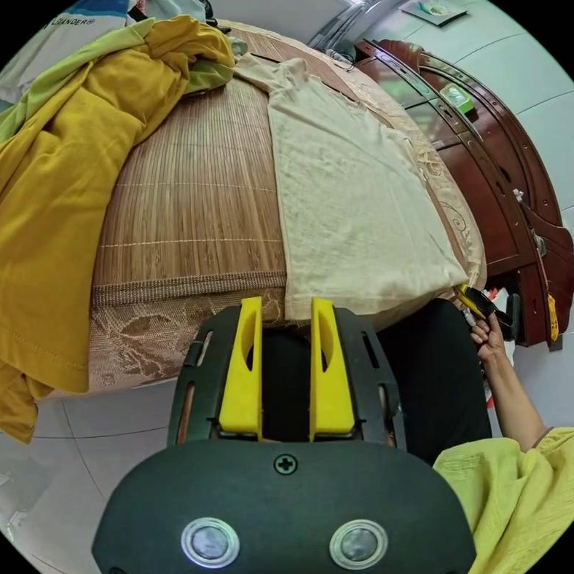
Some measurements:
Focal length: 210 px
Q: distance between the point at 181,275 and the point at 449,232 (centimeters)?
Approximately 104.8 centimeters

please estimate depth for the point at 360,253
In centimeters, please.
Approximately 34.1 centimeters

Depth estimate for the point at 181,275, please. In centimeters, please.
Approximately 19.4 centimeters

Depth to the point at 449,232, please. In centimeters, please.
Approximately 75.2 centimeters

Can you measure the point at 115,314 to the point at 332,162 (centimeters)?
Approximately 47.4 centimeters

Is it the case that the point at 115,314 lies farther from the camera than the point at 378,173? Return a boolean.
False

